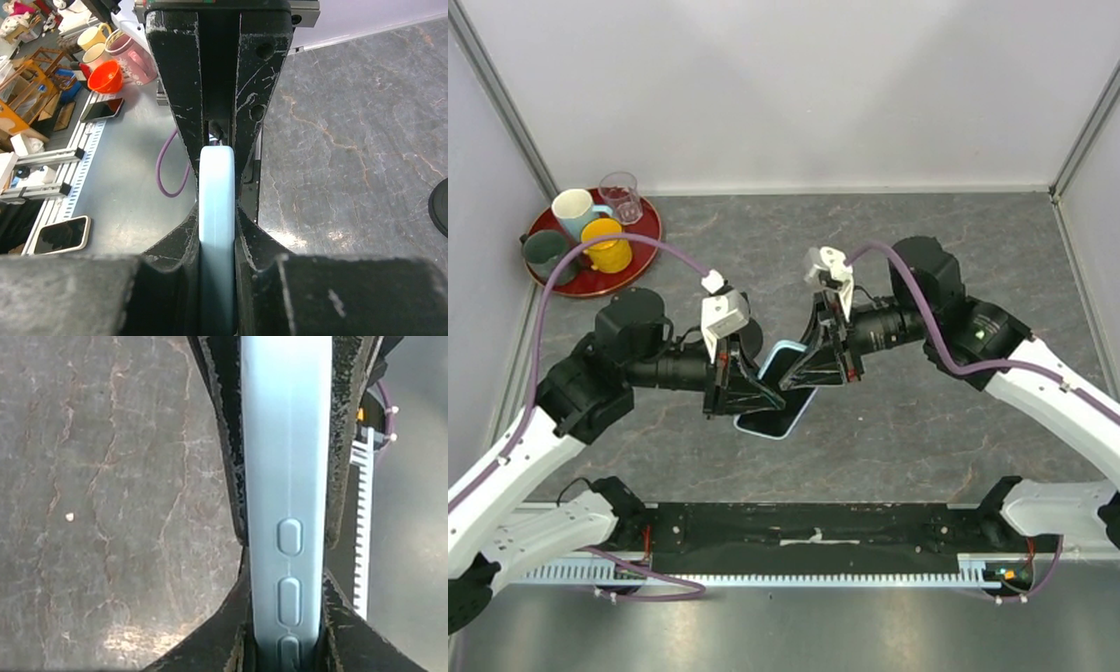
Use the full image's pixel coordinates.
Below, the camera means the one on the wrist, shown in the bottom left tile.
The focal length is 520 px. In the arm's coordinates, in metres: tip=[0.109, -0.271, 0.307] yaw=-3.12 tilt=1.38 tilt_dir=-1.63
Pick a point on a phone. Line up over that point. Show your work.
Phone: at (284, 390)
Spot straight below the gripper: (288, 576)
Error right in the image: about -0.031 m
Error up in the image: about -0.008 m (as if seen from straight overhead; perspective puts the point's pixel above the landing spot)
Image right, in the arm's axes = (cos(yaw), sin(yaw)) = (cos(-3.12), sin(-3.12)) = (-1.000, -0.022)
Image up, in the arm's axes = (-sin(yaw), cos(yaw)) = (0.022, -1.000)
Move = error right * image right + error up * image up = -0.031 * (-1.000, -0.022) + (-0.008) * (0.022, -1.000) = (0.031, 0.009) m
Goal = tip + move = (0.109, -0.271) + (0.031, 0.009) = (0.140, -0.262) m
Distance to move = sqrt(0.031^2 + 0.009^2) = 0.032 m
Lined up to begin with (within 0.02 m)? 0.032 >= 0.02, so no
